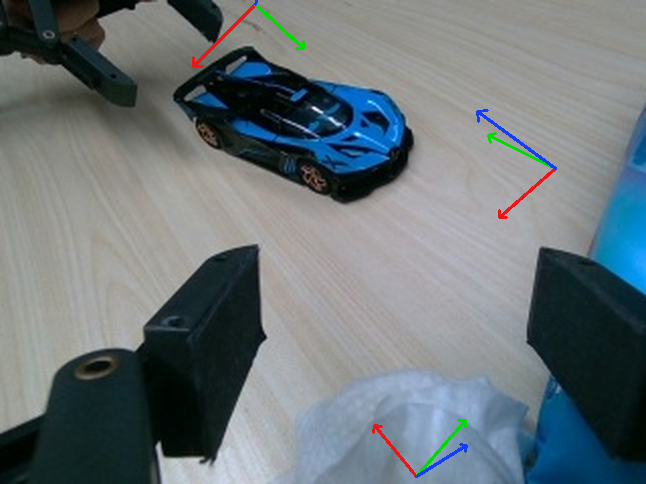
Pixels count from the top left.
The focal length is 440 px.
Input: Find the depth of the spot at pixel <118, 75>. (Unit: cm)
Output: about 25.2 cm
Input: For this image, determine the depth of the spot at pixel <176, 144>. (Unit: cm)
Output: about 30.1 cm
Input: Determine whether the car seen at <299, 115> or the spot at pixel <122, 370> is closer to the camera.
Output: the spot at pixel <122, 370>
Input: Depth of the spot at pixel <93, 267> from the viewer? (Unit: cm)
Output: about 23.8 cm
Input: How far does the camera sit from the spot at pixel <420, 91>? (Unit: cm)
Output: about 28.6 cm
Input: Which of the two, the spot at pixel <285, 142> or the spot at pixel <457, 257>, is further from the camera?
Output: the spot at pixel <285, 142>
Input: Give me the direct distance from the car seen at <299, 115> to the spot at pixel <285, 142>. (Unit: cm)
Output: about 2.0 cm
